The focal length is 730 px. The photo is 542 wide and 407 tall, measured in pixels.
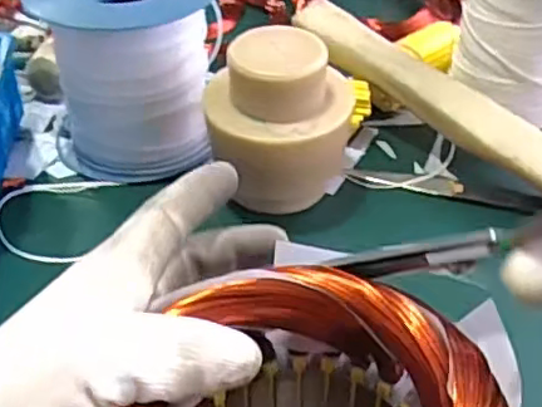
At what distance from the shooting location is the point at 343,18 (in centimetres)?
64.2

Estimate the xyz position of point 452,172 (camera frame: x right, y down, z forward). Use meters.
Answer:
(0.153, -0.026, 0.612)

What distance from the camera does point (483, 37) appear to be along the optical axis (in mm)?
607

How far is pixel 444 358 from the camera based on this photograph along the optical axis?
0.806 feet

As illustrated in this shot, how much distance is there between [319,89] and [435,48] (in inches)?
8.06

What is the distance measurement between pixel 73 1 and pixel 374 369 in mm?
411

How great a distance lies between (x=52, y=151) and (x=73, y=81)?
88mm

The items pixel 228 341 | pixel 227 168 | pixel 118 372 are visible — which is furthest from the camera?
pixel 227 168

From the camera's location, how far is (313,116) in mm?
535

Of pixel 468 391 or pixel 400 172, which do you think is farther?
pixel 400 172

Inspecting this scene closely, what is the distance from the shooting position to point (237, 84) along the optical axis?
0.529m

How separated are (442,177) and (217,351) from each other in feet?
1.333

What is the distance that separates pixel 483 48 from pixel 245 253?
1.244 feet

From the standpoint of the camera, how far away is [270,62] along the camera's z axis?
52.8 cm

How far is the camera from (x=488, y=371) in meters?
0.246

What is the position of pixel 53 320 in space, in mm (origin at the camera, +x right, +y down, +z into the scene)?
(-71, 38, 239)

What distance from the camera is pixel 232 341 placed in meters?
0.248

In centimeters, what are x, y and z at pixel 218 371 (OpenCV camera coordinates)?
(-1.7, 5.5, 24.0)

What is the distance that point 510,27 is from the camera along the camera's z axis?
587mm

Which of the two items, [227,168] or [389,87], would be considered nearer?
[227,168]

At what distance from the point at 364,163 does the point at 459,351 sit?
39.2 centimetres

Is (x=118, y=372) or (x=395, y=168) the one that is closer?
(x=118, y=372)

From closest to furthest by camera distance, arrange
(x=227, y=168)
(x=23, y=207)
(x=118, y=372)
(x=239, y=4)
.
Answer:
(x=118, y=372) < (x=227, y=168) < (x=23, y=207) < (x=239, y=4)
